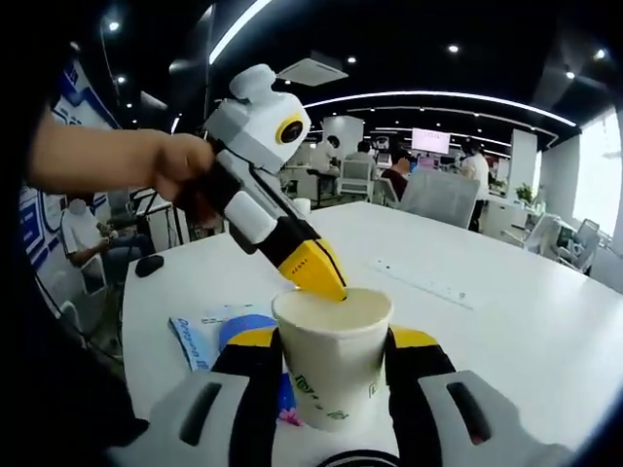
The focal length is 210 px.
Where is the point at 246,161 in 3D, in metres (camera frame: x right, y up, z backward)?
(-0.061, 0.057, -0.138)

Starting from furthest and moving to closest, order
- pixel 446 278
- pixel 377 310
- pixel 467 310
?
pixel 446 278
pixel 467 310
pixel 377 310

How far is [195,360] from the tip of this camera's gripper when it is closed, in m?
0.18

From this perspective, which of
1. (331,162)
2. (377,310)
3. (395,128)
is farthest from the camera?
(395,128)

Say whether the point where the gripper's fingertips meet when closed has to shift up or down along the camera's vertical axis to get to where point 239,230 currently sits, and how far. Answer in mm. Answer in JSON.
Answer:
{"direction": "up", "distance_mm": 60}

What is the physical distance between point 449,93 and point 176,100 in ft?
18.44

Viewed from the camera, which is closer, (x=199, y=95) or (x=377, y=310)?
(x=377, y=310)

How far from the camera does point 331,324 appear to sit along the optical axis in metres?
0.08

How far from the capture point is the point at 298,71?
8.759ft

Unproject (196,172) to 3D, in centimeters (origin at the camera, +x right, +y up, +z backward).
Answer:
(-9.9, 4.9, -12.6)

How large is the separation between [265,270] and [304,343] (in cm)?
41.3

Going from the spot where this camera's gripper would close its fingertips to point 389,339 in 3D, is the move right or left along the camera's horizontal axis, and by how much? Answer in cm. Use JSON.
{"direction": "right", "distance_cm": 2.0}

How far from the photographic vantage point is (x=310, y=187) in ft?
13.51

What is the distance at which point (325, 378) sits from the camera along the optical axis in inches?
3.22

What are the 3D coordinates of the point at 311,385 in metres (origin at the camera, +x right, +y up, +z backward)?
(-0.009, -0.076, -0.086)

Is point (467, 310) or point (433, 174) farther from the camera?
point (433, 174)

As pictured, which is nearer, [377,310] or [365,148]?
[377,310]

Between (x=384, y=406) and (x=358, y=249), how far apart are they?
451 millimetres

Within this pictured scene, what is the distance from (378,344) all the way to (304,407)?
6.5 cm

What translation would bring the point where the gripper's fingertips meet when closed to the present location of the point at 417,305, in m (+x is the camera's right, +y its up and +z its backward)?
(0.164, -0.080, -0.240)

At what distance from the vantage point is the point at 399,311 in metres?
0.35

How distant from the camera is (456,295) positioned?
391 mm

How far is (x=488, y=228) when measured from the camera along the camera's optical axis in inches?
88.83

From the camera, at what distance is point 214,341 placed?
0.676 feet

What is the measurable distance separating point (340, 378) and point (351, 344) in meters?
0.02

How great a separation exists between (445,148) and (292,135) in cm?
336.0

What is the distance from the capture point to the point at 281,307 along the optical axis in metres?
0.10
